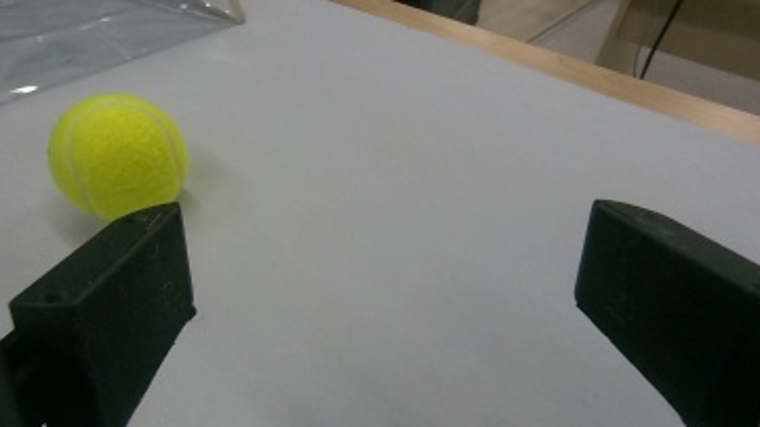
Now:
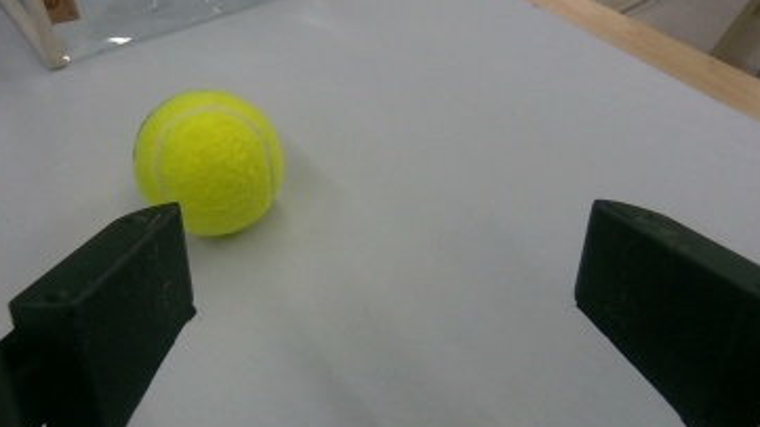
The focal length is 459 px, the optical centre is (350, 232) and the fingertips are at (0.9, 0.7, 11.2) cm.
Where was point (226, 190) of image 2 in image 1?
[134, 169]
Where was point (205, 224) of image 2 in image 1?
[119, 203]
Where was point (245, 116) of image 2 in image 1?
[145, 110]
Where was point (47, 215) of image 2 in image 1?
out of view
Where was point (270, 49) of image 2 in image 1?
[178, 81]
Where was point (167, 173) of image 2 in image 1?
[79, 158]
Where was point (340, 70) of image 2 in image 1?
[242, 91]
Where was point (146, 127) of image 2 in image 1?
[58, 125]
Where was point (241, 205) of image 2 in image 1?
[150, 183]
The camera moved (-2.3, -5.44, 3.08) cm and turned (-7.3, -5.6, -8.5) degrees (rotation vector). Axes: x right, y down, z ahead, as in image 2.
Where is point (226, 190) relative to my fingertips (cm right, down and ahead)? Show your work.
Same point in image 1: (134, 169)
Lens distortion: small
Without the rotation = (134, 169) rotated by (7.3, 5.6, 8.5) degrees = (197, 84)
Disparity in y = 84 − 190 = -106 px
Pixels from centre = 84 − 232 = -148 px
Depth = (focal length × move down − pixels from centre × move ahead) ÷ disparity = (459 × (-5.44) − (-148) × 3.08) ÷ (-106) = (-2496.96 − (-455.84)) ÷ (-106) = -2041.12 ÷ (-106) = 19.3 cm
Right of the camera = (x − centre x) × depth ÷ focal length = (226 − 350) × 19.3 ÷ 459 = -5.2 cm
Down from the camera = (y − centre y) × depth ÷ focal length = (190 − 232) × 19.3 ÷ 459 = -1.8 cm
Offset = (right, down, depth) − fingertips = (-5.2, -1.8, 19.3) − (0.9, 0.7, 11.2) = (-6.1, -2.5, 8.1) cm
Between the fingers? no
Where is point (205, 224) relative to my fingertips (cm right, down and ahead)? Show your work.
Same point in image 1: (119, 203)
Lens distortion: small
Without the rotation = (119, 203) rotated by (7.3, 5.6, 8.5) degrees = (179, 116)
Disparity in y = 116 − 224 = -108 px
Pixels from centre = 116 − 232 = -116 px
Depth = (focal length × move down − pixels from centre × move ahead) ÷ disparity = (459 × (-5.44) − (-116) × 3.08) ÷ (-108) = (-2496.96 − (-357.28)) ÷ (-108) = -2139.68 ÷ (-108) = 19.8 cm
Right of the camera = (x − centre x) × depth ÷ focal length = (205 − 350) × 19.8 ÷ 459 = -6.3 cm
Down from the camera = (y − centre y) × depth ÷ focal length = (224 − 232) × 19.8 ÷ 459 = -0.3 cm
Offset = (right, down, depth) − fingertips = (-6.3, -0.3, 19.8) − (0.9, 0.7, 11.2) = (-7.2, -1.0, 8.6) cm
Between the fingers? no
